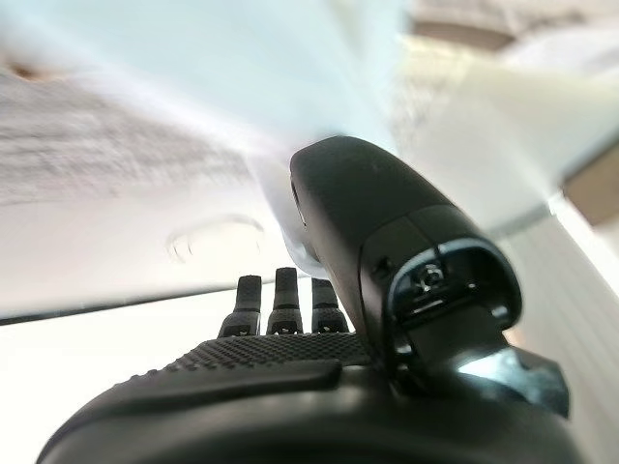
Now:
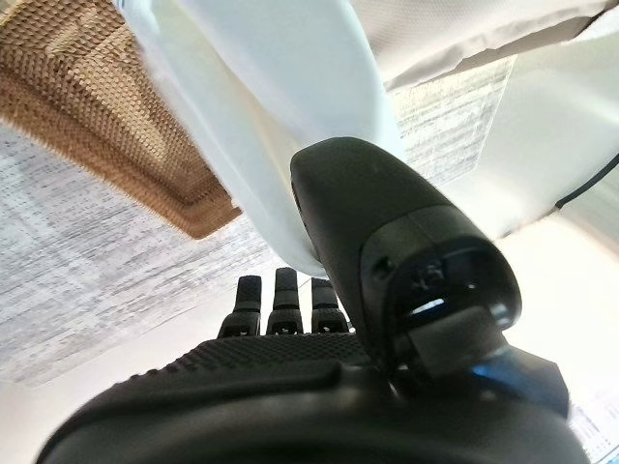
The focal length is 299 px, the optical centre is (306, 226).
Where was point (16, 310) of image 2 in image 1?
out of view
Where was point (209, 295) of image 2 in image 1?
[87, 195]
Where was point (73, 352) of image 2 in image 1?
out of view
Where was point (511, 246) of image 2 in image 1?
hidden
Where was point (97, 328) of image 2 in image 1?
out of view
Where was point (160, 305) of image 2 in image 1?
[21, 183]
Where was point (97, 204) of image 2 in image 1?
out of view
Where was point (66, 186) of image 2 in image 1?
out of view
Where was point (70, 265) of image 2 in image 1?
out of view
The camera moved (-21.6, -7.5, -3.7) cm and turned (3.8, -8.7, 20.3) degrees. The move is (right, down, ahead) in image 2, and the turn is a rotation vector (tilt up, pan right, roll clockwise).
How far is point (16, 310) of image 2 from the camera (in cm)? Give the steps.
In image 1: out of view, so can't triangulate
Depth: about 94.3 cm
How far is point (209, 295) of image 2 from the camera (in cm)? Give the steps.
In image 1: (87, 195)
Lens distortion: small
With the camera's turn undone = (87, 195) rotated by (-3.8, 8.7, -20.3) degrees = (155, 280)
Disparity in x = 155 - 209 = -54 px
Pixels from centre = 155 - 306 = -151 px
Depth = (focal length * move right - pixels from centre * move ahead) / disparity = (299 * (-21.6) - (-151) * (-3.7)) / (-54) = (-6458.4 - 558.7) / (-54) = -7017.1 / (-54) = 129.9 cm
